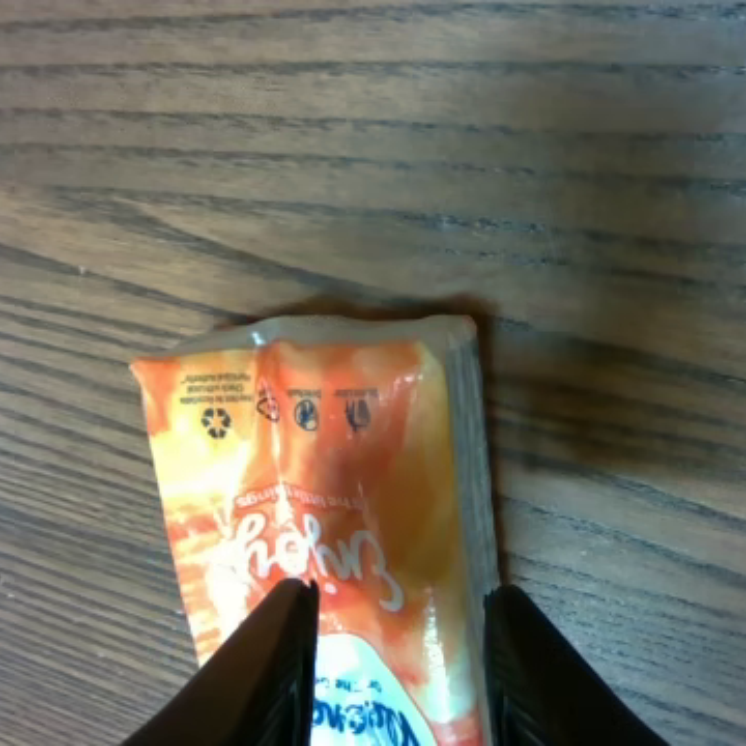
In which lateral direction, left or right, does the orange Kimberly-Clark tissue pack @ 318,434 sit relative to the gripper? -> left
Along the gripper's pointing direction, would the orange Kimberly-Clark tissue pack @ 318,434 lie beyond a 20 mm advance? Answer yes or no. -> No
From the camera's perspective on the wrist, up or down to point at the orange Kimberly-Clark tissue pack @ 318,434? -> up
